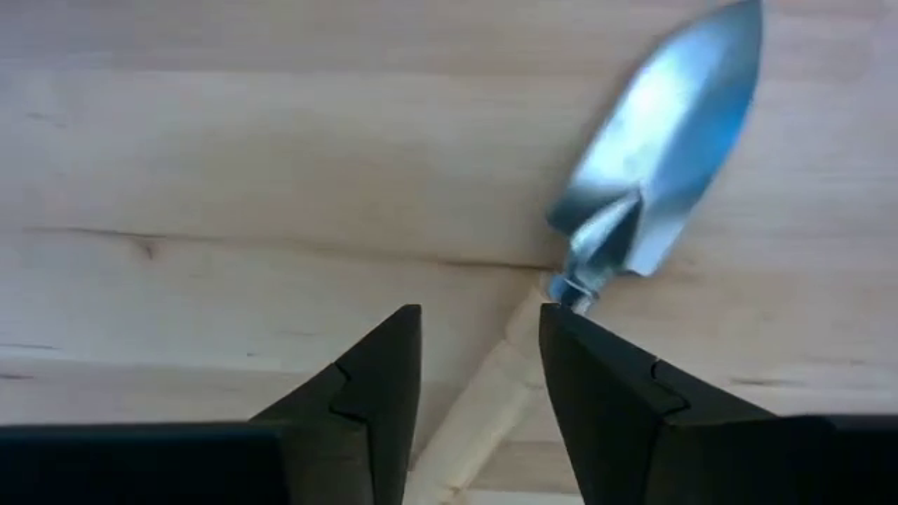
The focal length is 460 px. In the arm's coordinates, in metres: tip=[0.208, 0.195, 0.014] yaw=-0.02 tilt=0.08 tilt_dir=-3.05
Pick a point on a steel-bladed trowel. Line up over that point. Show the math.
Steel-bladed trowel: pixel (660, 140)
Where the gripper would land: (490, 286)
Offset right in the picture: about 0.039 m
Offset up in the picture: about 0.042 m
Picture right, in the arm's axes = (cos(yaw), sin(yaw)) = (cos(-0.02), sin(-0.02)) = (1.000, -0.020)
Picture up, in the arm's axes = (-sin(yaw), cos(yaw)) = (0.020, 1.000)
Move = offset right * picture right + offset up * picture up = 0.039 * (1.000, -0.020) + 0.042 * (0.020, 1.000) = (0.040, 0.041) m
Goal = tip + move = (0.208, 0.195) + (0.040, 0.041) = (0.248, 0.236) m
Length of the move = sqrt(0.040^2 + 0.041^2) = 0.057 m
Lined up to begin with (within 0.02 m)? 0.057 >= 0.02, so no
